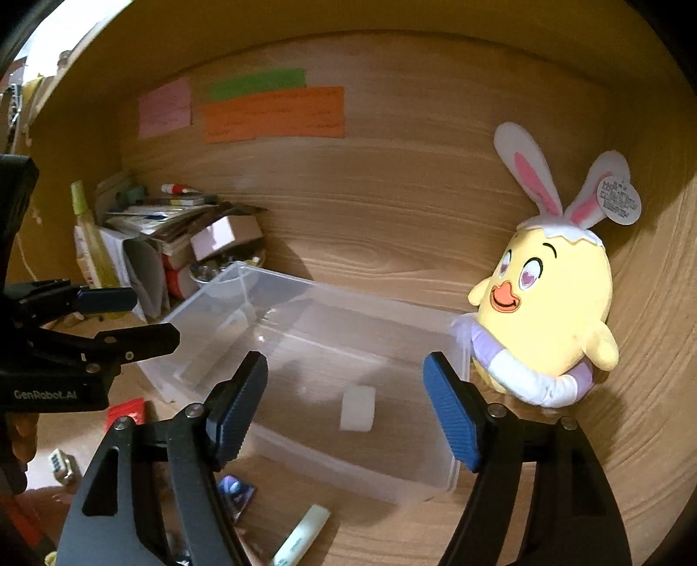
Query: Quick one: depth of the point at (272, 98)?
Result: 10 inches
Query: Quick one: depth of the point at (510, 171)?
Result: 9 inches
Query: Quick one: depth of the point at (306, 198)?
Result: 13 inches
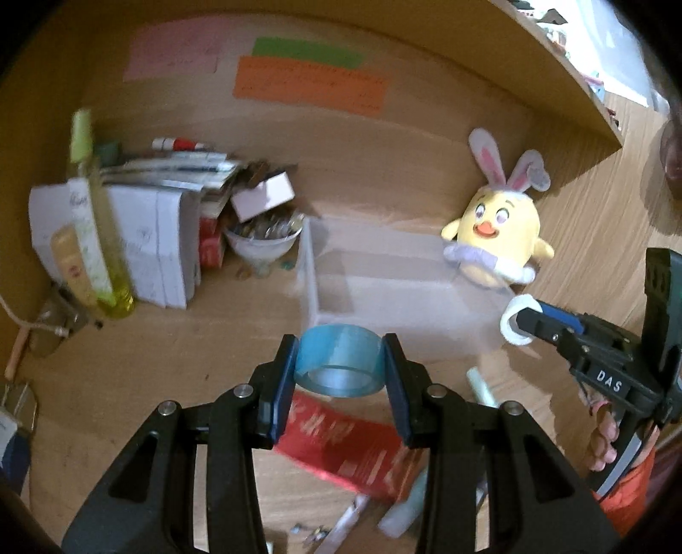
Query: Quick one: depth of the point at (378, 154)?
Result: 14 inches
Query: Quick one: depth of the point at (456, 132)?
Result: 14 inches
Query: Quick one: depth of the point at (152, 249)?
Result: 8 inches
